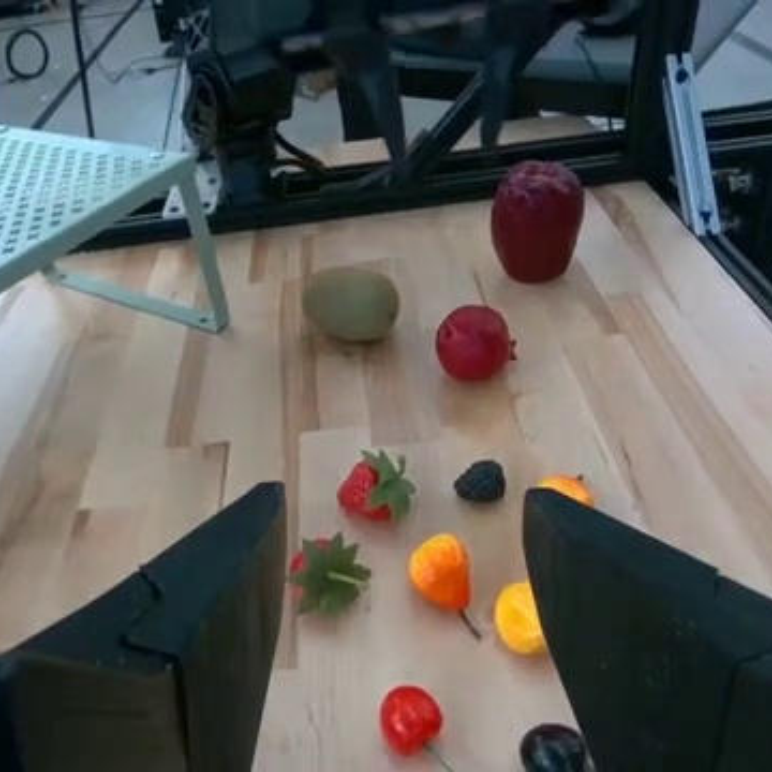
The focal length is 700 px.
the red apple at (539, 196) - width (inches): 2.5
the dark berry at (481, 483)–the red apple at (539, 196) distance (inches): 8.9
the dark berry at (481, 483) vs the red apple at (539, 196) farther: red apple
